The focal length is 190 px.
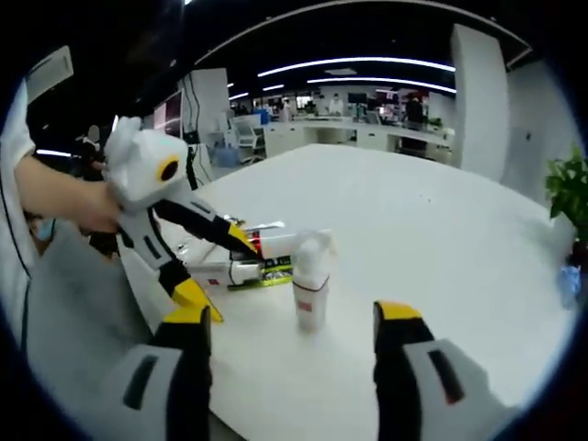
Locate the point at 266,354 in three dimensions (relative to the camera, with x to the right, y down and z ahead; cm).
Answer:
(-2.8, 14.7, 17.2)

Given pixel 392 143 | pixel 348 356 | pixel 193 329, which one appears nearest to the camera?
pixel 193 329

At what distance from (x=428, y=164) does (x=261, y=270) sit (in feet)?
2.985

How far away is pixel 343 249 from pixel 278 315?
156mm

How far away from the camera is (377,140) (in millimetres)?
1994

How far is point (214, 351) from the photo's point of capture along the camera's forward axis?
0.563ft

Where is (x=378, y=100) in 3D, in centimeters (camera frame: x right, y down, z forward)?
(214.8, -298.4, 381.1)

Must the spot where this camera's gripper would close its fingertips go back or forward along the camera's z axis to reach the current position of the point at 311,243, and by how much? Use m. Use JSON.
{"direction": "forward", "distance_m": 0.021}

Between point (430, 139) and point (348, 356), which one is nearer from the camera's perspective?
point (348, 356)

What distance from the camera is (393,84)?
13.301 ft

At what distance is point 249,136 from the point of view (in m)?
3.250

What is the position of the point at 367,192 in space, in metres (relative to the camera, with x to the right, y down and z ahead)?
(0.207, -0.074, 0.496)

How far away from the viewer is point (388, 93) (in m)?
3.539

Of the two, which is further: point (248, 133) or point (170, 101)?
point (248, 133)

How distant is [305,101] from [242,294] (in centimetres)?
592.6

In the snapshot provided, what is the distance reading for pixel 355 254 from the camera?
29.8 centimetres

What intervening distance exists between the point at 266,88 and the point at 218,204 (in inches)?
228.76

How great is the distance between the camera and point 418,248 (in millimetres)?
288

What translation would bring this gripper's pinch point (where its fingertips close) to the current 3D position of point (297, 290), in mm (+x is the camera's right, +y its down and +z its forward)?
(-7, 8, 36)

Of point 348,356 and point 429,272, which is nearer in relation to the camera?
point 348,356

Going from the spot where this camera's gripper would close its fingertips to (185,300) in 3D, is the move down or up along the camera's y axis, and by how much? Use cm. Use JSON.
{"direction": "down", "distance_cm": 1.9}

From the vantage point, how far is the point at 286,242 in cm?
29.6

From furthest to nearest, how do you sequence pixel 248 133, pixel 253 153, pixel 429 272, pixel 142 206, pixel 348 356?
pixel 253 153 → pixel 248 133 → pixel 429 272 → pixel 348 356 → pixel 142 206

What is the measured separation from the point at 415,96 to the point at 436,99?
2.200ft

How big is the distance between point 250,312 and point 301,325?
0.069m

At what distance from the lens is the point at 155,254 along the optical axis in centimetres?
14.5

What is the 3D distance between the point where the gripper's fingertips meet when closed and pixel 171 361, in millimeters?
99
